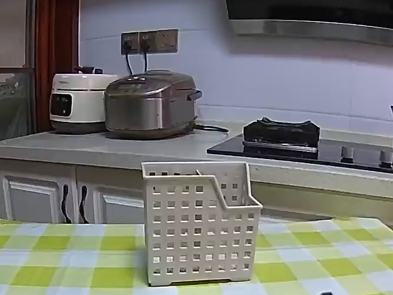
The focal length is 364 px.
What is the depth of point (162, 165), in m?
0.497
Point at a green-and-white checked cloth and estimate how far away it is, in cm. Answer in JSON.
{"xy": [67, 275], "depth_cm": 49.1}
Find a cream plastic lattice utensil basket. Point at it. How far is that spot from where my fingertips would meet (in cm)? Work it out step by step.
Where the fingertips would meet: at (158, 291), depth ≈ 13.1 cm
Cream plastic lattice utensil basket: at (199, 224), depth ≈ 44.3 cm
Ahead = object depth − fingertip depth = 44.3 − 13.1 = 31.2 cm
Right of the fingertips ≈ 5.0 cm
Down from the fingertips ≈ 0.0 cm
Total distance = √(ahead² + right² + down²) = √(31.2² + 5.0² + 0.0²) = 31.6 cm
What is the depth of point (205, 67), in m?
1.345
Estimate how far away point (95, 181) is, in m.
0.985
